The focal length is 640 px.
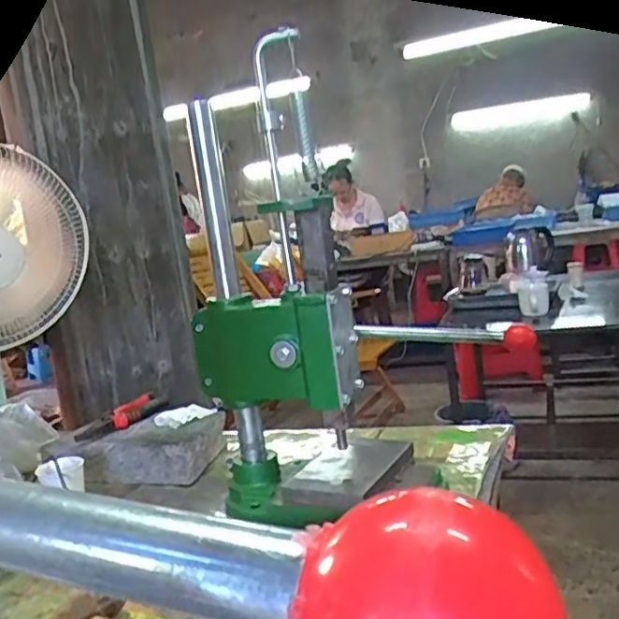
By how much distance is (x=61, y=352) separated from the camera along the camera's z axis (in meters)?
1.771

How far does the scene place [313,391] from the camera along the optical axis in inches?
27.61

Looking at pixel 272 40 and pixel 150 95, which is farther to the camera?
pixel 150 95

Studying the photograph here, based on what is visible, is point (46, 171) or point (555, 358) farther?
point (555, 358)

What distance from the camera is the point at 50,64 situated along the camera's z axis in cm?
153.2

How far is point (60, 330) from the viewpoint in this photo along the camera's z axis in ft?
5.681

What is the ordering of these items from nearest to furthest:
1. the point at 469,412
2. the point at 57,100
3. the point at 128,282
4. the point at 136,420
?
the point at 136,420 < the point at 57,100 < the point at 128,282 < the point at 469,412

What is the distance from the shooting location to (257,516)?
70.9 centimetres

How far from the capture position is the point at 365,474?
70.6 cm

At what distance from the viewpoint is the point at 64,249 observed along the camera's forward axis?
1.260 m

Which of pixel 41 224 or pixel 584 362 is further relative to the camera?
pixel 584 362

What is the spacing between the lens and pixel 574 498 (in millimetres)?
1678

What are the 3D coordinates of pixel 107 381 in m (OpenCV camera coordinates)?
(-0.575, 0.206, 1.813)

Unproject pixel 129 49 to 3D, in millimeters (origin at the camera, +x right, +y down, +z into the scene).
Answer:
(-449, -650, 1595)

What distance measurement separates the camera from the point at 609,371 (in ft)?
7.704

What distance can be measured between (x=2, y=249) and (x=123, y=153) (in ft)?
1.845

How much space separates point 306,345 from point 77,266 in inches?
30.15

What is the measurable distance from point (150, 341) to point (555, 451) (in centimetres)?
119.4

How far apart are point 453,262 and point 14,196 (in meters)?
1.861

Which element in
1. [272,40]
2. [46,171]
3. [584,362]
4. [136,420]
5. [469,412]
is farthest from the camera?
[584,362]

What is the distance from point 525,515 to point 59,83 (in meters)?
1.540

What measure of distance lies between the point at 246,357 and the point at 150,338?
1.165 m

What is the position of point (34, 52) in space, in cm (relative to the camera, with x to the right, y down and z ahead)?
(-65.7, -61.3, 152.5)
